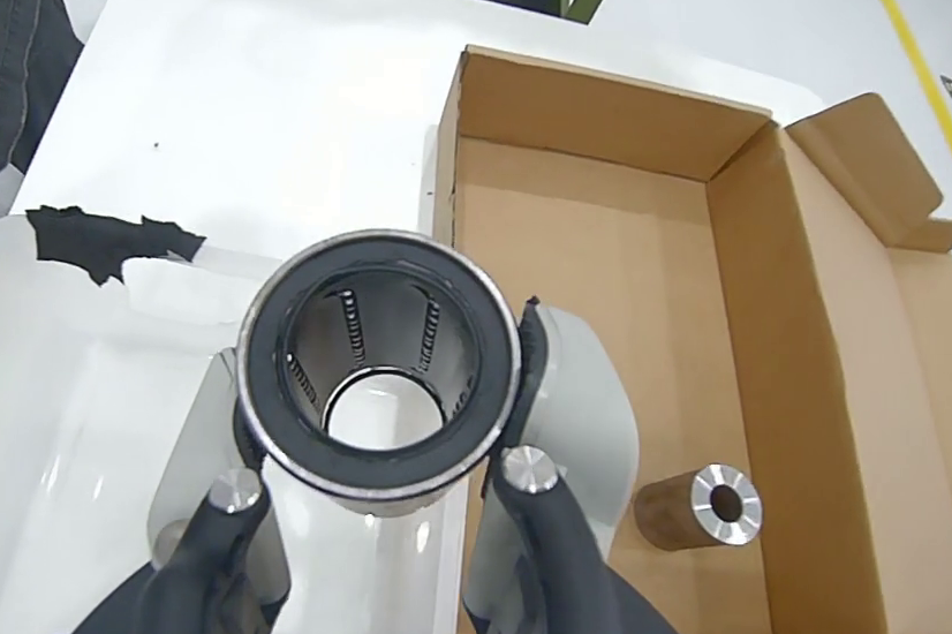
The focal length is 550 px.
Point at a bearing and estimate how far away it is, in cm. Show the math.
Location: (375, 473)
Endpoints: (252, 301), (501, 432)
Apparent span = √((501 − 252)² + (432 − 301)²) = 281 px
Physical span ≈ 5.5 cm
Distance from the camera = focal length × physical span ÷ apparent span = 550 × 5.5 ÷ 281 = 10.8 cm
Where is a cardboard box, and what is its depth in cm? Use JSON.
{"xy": [594, 247], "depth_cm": 36.4}
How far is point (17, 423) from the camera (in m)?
0.258
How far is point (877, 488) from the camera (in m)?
0.265
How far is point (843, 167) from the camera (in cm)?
37.3
